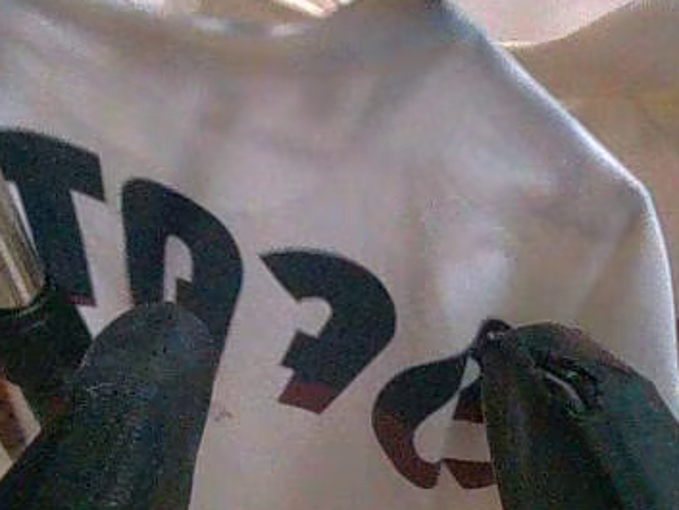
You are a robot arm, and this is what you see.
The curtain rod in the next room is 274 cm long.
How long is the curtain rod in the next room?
274 cm
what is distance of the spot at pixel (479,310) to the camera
The spot at pixel (479,310) has a depth from the camera of 280 mm.
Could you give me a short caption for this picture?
Gripper reaching for printed fabric
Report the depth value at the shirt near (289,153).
Measured from the camera, the shirt near (289,153) is 275 mm away.
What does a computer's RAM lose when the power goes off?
The data stored in it
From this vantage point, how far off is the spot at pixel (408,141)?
The camera sees the spot at pixel (408,141) at a depth of 253 mm.
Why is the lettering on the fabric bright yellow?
It isn't; the lettering is dark
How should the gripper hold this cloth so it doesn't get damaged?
Pinch it gently, without yanking
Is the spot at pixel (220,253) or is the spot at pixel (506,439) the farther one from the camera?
Of the spot at pixel (220,253) and the spot at pixel (506,439), the more remote from the camera is the spot at pixel (220,253).
